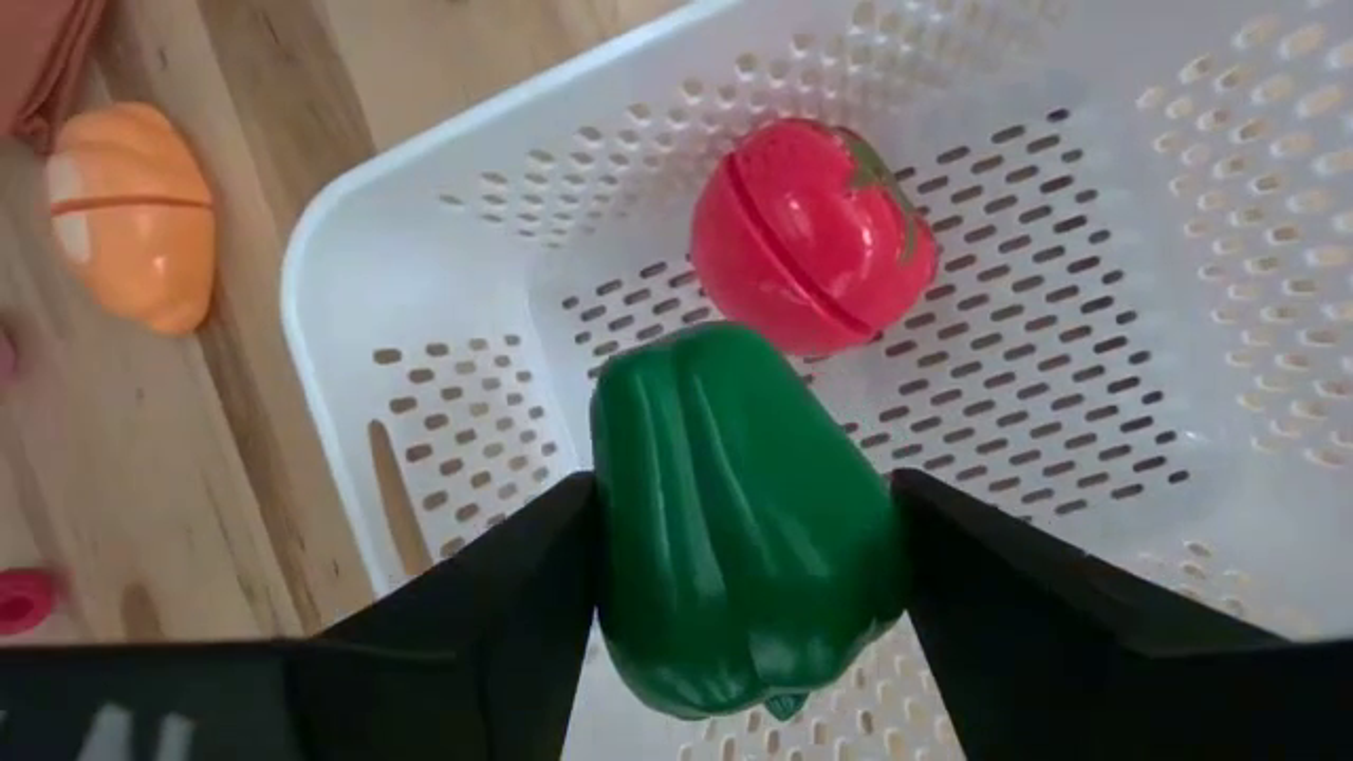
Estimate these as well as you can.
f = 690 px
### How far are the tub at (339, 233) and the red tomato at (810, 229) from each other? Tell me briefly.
The distance is about 9.1 cm.

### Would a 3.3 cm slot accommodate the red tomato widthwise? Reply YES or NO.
NO

